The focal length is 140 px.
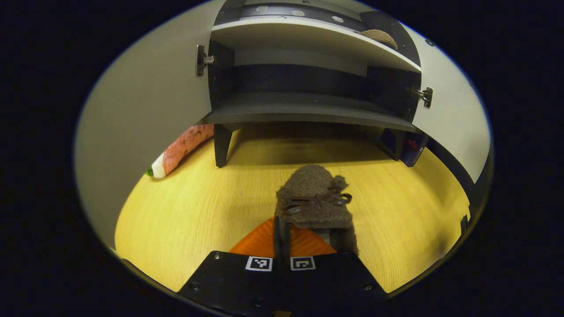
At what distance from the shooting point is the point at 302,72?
36.1 centimetres

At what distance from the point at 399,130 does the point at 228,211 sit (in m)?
0.401

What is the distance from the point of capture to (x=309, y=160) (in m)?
0.291

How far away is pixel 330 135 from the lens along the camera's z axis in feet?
1.272

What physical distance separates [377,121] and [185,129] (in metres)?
0.294

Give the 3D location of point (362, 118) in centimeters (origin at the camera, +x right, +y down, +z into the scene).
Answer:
(13.6, -8.1, 20.0)

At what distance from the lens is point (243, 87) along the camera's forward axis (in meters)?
0.374

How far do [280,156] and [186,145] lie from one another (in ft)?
0.725

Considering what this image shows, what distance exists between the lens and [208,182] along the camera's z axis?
0.233 m

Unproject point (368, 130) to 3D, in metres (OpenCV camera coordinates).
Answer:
(0.321, -0.128, 0.441)

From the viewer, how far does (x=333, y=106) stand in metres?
0.246

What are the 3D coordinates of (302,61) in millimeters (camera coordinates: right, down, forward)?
(64, -353, 334)

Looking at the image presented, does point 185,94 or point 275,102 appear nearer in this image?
point 185,94

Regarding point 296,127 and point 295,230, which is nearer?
point 295,230

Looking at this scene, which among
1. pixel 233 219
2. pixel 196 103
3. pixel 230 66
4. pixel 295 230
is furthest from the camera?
pixel 230 66

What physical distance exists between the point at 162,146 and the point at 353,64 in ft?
1.889

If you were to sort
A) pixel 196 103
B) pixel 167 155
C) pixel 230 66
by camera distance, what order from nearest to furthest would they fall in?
1. pixel 196 103
2. pixel 167 155
3. pixel 230 66

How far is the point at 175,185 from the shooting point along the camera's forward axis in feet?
0.720

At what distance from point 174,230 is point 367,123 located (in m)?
0.375

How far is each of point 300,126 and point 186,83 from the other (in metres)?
0.358

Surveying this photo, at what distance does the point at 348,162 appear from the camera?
0.290 m

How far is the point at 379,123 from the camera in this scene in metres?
0.203

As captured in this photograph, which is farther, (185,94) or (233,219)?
(233,219)
